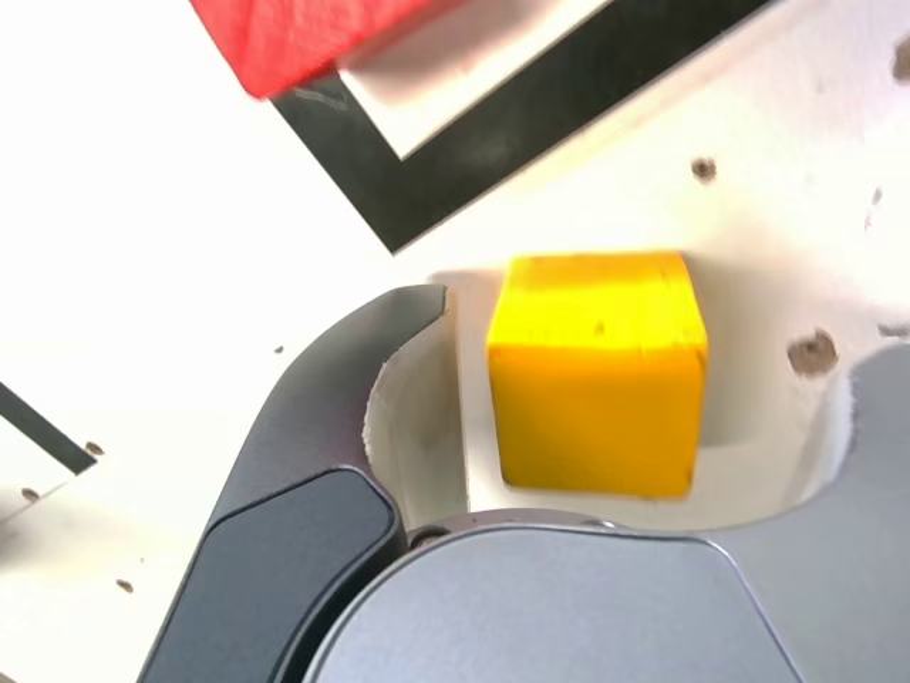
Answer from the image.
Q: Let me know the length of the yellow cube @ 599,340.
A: 0.054 metres
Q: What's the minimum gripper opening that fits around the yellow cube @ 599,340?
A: 0.039 metres
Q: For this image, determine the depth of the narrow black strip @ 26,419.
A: 0.223 metres
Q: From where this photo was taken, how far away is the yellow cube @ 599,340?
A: 0.103 metres
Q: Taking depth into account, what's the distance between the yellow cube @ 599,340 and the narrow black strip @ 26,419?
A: 0.235 metres
